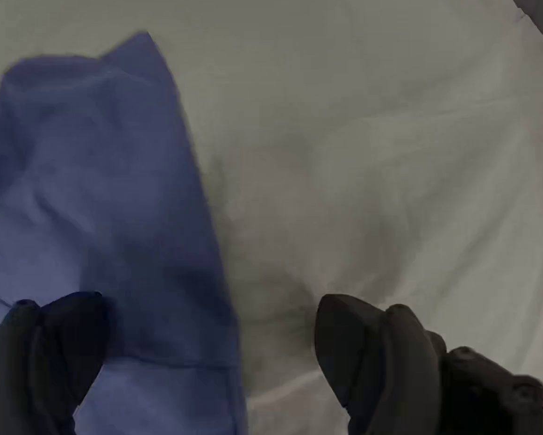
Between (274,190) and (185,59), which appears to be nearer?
(274,190)

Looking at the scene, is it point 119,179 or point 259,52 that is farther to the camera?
point 259,52

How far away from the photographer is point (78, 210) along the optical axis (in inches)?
4.68

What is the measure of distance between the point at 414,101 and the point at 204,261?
0.17 metres

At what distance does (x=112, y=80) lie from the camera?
0.13 metres

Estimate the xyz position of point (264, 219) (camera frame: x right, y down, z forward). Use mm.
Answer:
(-3, 1, 120)

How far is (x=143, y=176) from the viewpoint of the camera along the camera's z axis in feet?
0.41

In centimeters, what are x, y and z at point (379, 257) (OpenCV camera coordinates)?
(5.1, 2.0, 12.0)

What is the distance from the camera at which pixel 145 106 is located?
132 millimetres

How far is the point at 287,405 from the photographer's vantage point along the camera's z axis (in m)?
0.10

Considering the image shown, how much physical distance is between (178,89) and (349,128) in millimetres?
101

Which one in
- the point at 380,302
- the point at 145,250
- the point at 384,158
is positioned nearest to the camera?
the point at 380,302

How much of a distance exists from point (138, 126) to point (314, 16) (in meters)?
0.16

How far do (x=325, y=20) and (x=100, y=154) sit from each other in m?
0.19

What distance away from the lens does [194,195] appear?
151mm

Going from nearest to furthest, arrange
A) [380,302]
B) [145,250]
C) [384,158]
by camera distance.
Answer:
[380,302] < [384,158] < [145,250]

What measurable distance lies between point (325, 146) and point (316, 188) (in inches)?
0.96

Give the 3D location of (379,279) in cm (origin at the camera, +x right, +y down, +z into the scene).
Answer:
(5.0, 2.9, 11.7)

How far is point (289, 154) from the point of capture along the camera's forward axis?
0.427 ft

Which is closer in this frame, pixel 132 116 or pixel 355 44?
pixel 132 116

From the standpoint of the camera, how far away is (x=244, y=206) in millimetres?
120

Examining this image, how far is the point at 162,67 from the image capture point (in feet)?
0.46

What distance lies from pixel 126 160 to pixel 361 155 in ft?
0.42
